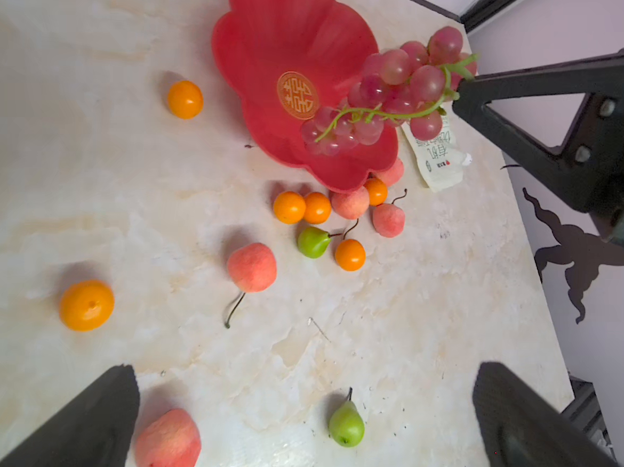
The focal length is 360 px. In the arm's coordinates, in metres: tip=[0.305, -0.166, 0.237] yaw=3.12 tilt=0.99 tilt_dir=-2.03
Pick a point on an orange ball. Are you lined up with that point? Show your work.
Orange ball: at (86, 303)
Spot straight below the gripper: (134, 360)
Gap right in the picture: about -0.041 m
Gap up in the picture: about 0.034 m
Picture right, in the arm's axes = (cos(yaw), sin(yaw)) = (cos(3.12), sin(3.12)) = (-1.000, 0.022)
Picture up, in the arm's axes = (-sin(yaw), cos(yaw)) = (-0.022, -1.000)
Move = gap right * picture right + gap up * picture up = -0.041 * (-1.000, 0.022) + 0.034 * (-0.022, -1.000) = (0.040, -0.035) m
Target = tip + move = (0.305, -0.166) + (0.040, -0.035) = (0.345, -0.201) m
Length of the move = sqrt(0.040^2 + (-0.035)^2) = 0.053 m
Lined up (within 0.02 m)? 0.053 >= 0.02, so no
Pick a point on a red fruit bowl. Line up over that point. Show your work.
Red fruit bowl: at (292, 43)
Spot straight below the gripper: (134, 360)
Gap right in the picture: about 0.130 m
Gap up in the picture: about 0.337 m
Picture right, in the arm's axes = (cos(yaw), sin(yaw)) = (cos(3.12), sin(3.12)) = (-1.000, 0.022)
Picture up, in the arm's axes = (-sin(yaw), cos(yaw)) = (-0.022, -1.000)
Move = gap right * picture right + gap up * picture up = 0.130 * (-1.000, 0.022) + 0.337 * (-0.022, -1.000) = (-0.137, -0.334) m
Target = tip + move = (0.305, -0.166) + (-0.137, -0.334) = (0.168, -0.500) m
Length of the move = sqrt((-0.137)^2 + (-0.334)^2) = 0.361 m
Lined up already (within 0.02 m)? 0.361 >= 0.02, so no
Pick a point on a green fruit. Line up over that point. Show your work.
Green fruit: at (313, 239)
Spot straight below the gripper: (134, 360)
Gap right in the picture: about 0.149 m
Gap up in the picture: about 0.101 m
Picture right, in the arm's axes = (cos(yaw), sin(yaw)) = (cos(3.12), sin(3.12)) = (-1.000, 0.022)
Picture up, in the arm's axes = (-sin(yaw), cos(yaw)) = (-0.022, -1.000)
Move = gap right * picture right + gap up * picture up = 0.149 * (-1.000, 0.022) + 0.101 * (-0.022, -1.000) = (-0.151, -0.098) m
Target = tip + move = (0.305, -0.166) + (-0.151, -0.098) = (0.154, -0.264) m
Length of the move = sqrt((-0.151)^2 + (-0.098)^2) = 0.180 m
Lined up already (within 0.02 m)? 0.180 >= 0.02, so no
